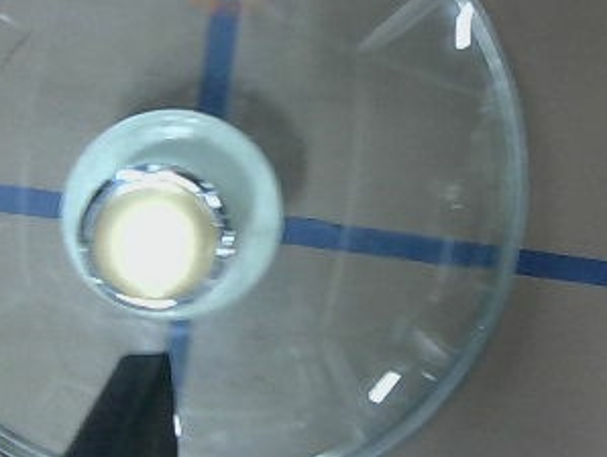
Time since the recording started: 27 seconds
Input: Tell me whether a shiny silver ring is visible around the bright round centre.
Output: Yes, it is.
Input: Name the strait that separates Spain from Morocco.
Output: The Strait of Gibraltar separates Spain from Morocco.
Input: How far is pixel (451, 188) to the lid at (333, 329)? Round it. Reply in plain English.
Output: That's roughly 0.07 metres.
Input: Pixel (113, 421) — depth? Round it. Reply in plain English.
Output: It's roughly 0.13 metres from the lens.
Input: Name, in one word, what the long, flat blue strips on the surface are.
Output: Tape
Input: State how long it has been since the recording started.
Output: 27 seconds
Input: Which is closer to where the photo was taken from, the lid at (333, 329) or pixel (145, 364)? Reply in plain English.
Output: That's pixel (145, 364).
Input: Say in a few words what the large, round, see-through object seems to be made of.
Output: Clear glass
